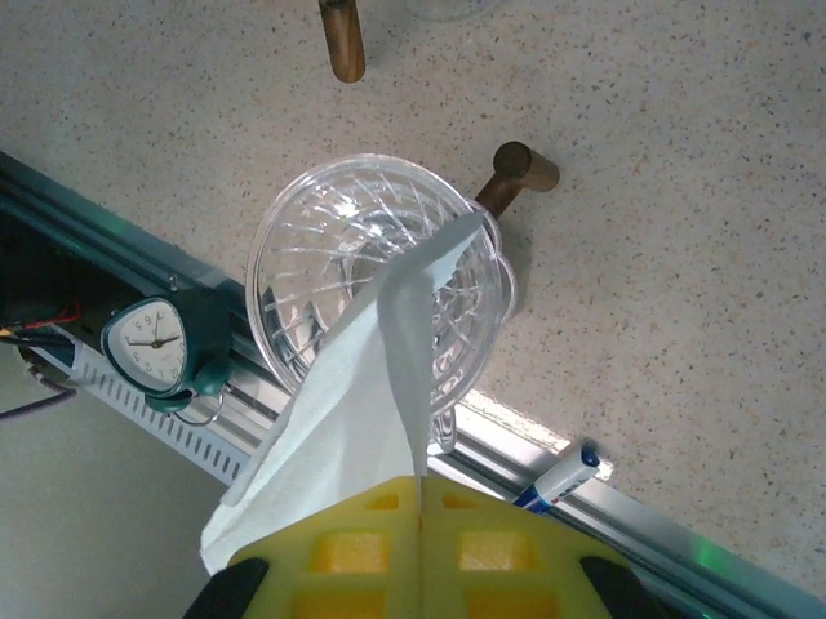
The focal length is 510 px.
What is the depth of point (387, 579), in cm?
5.9
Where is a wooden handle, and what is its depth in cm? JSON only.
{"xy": [340, 22], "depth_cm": 28.2}
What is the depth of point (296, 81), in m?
0.377
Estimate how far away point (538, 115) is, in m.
0.326
